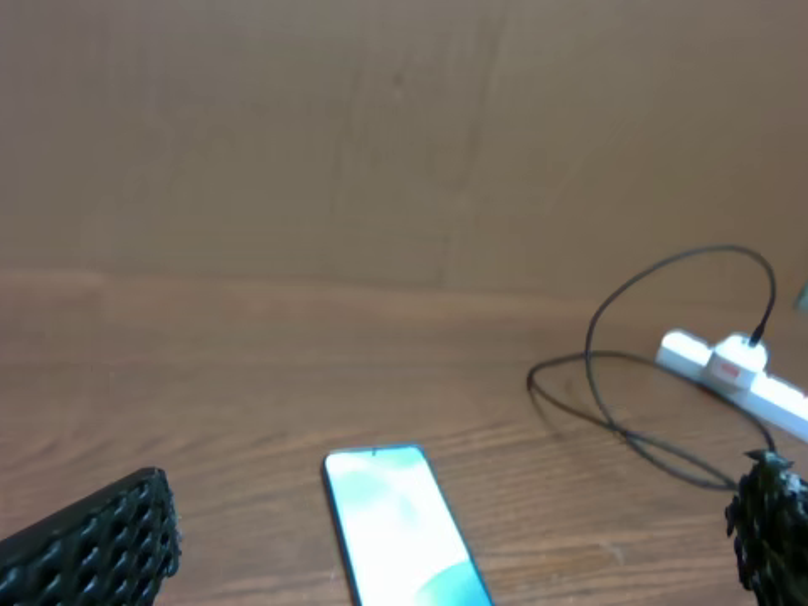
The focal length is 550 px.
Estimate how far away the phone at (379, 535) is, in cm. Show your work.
Real size ≈ 7.3 cm
Edges: (340, 545), (451, 519)
Size in pixels = √((451 − 340)² + (545 − 519)²) = 114 px
Distance from the camera = focal length × real size ÷ size in pixels = 550 × 7.3 ÷ 114 = 35.2 cm
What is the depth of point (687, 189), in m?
0.761
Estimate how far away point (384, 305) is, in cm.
62.5
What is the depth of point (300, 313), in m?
0.568
